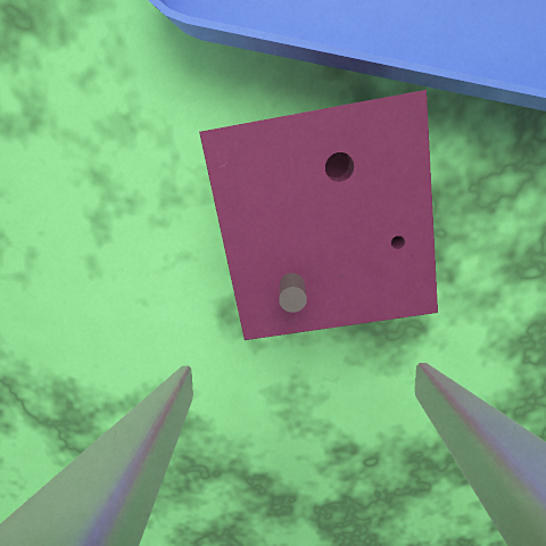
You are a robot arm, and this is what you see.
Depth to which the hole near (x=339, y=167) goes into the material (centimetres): 1.3
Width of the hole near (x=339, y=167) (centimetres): 1.0
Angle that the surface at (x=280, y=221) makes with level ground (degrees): 0
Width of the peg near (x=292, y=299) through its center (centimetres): 1.0
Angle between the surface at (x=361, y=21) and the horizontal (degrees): 0
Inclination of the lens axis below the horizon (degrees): 71
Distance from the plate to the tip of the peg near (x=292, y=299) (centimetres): 1.4
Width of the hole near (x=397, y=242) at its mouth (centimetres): 0.5
